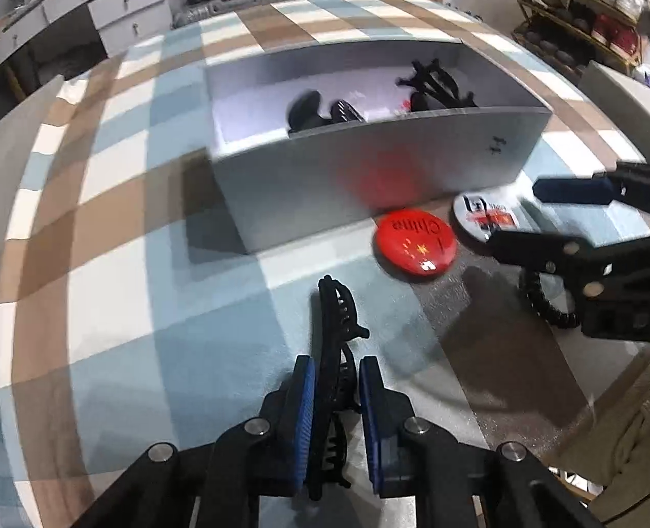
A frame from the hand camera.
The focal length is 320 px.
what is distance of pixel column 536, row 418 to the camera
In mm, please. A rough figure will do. 111
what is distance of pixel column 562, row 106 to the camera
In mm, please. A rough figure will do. 254
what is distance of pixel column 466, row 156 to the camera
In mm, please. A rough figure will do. 146
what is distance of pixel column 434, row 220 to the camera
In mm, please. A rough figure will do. 161
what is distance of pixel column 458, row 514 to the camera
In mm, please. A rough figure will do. 43
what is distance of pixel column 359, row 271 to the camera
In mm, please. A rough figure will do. 152
